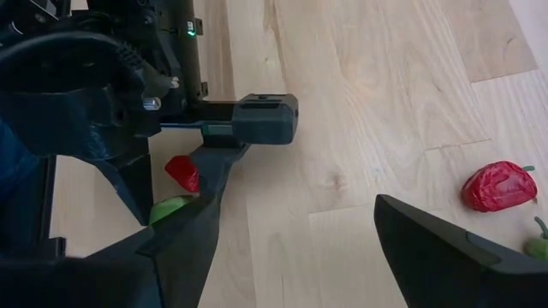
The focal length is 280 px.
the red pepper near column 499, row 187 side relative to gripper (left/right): right
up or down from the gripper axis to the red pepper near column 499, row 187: down
